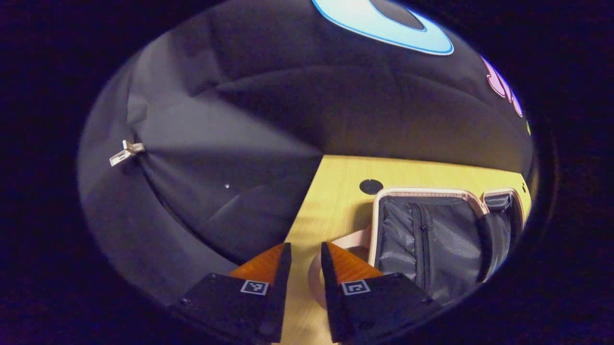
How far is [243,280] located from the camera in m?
0.065

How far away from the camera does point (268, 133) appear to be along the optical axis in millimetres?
365

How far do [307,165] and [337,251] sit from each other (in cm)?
34.6

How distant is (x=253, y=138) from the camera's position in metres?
0.357

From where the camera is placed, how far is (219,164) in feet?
1.118

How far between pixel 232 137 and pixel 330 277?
371 mm

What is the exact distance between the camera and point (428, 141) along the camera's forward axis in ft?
0.976

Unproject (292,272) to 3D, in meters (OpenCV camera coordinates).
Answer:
(-0.028, 0.175, 0.201)

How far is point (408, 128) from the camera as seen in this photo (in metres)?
0.285

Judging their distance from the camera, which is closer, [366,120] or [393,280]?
[393,280]

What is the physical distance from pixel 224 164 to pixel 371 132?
36.7 cm

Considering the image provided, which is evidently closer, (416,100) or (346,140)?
(416,100)

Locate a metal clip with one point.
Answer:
(125, 153)

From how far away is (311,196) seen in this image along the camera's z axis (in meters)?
0.339

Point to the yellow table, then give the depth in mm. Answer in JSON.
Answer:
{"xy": [331, 192], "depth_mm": 341}

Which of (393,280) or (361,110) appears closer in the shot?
(393,280)

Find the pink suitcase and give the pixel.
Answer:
(431, 229)

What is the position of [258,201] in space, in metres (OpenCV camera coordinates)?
(-0.139, 0.078, 0.395)

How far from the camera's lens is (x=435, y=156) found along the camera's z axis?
0.333m

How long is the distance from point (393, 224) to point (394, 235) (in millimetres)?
20
